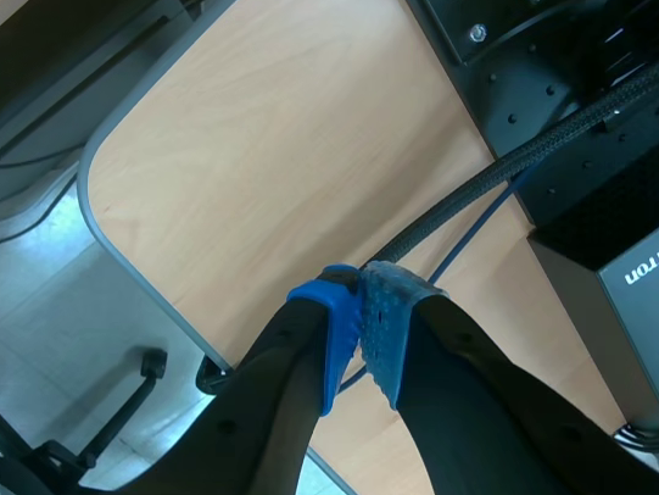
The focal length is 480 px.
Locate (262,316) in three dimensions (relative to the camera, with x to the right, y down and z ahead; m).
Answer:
(-0.048, 0.049, 0.338)

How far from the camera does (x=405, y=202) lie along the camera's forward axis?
330 mm

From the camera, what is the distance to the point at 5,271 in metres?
1.002

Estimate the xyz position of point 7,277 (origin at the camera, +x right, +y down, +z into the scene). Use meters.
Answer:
(-0.695, 0.064, 1.006)

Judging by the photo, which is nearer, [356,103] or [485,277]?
[356,103]

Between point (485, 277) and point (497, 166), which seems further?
point (485, 277)

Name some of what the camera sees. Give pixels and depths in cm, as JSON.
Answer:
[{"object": "dark grey case", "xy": [642, 312], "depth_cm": 29.6}]

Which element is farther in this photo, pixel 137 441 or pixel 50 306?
pixel 137 441

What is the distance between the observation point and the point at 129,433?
1160 millimetres

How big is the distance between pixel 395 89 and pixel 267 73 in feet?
0.266

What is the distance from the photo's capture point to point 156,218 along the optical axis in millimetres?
307

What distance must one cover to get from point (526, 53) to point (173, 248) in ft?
0.846

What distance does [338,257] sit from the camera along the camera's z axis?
1.094 ft

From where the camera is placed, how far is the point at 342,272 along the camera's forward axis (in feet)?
0.409

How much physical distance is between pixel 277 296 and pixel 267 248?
0.036 m

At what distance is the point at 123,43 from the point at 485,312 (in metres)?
0.435

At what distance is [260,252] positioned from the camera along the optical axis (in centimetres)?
32.4

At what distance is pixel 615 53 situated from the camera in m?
0.310
